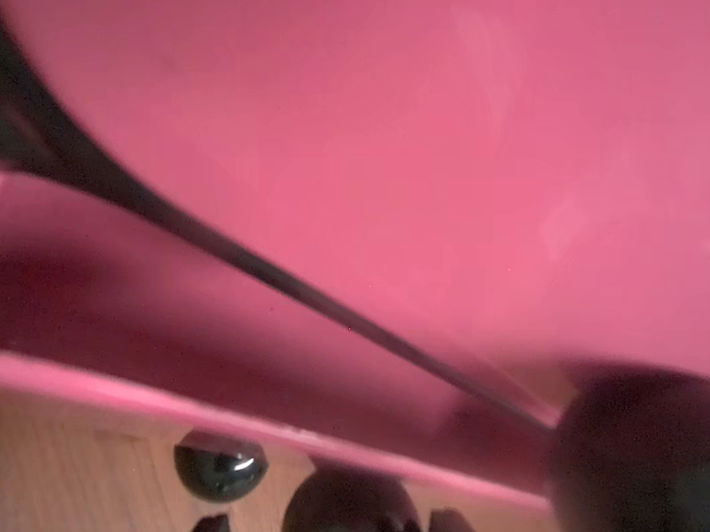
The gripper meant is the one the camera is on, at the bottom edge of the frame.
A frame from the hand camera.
> Relative to my fingertips, how far to the side is the black knob at column 350, row 529?
0.3 centimetres to the right or so.
